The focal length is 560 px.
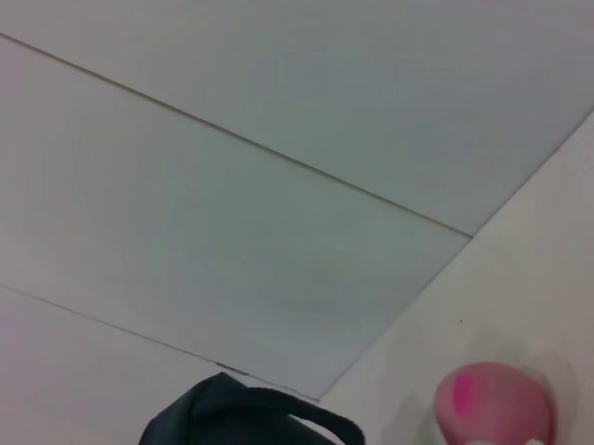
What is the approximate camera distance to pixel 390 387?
53.2cm

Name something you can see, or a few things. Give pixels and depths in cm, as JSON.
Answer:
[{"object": "peach", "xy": [497, 408], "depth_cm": 28.2}, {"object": "pale wall", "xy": [279, 139], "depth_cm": 43.9}]

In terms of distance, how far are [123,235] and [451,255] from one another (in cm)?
31.3

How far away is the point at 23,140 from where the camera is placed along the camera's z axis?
487 mm

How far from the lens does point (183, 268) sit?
0.57m

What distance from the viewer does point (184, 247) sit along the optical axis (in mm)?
551

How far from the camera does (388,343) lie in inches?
23.04

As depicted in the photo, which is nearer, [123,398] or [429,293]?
[429,293]

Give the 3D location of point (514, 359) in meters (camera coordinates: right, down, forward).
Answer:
(0.130, 0.083, 0.349)

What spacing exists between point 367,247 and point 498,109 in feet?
0.57

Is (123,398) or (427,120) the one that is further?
(123,398)

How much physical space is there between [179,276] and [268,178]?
17.9cm

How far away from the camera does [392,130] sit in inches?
16.48

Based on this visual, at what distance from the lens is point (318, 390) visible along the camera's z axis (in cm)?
71.9

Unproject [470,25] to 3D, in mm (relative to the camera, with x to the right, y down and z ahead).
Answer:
(105, -125, 356)

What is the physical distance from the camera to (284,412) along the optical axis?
0.32 metres

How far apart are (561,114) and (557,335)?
160 mm

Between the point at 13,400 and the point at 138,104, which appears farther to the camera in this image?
the point at 13,400
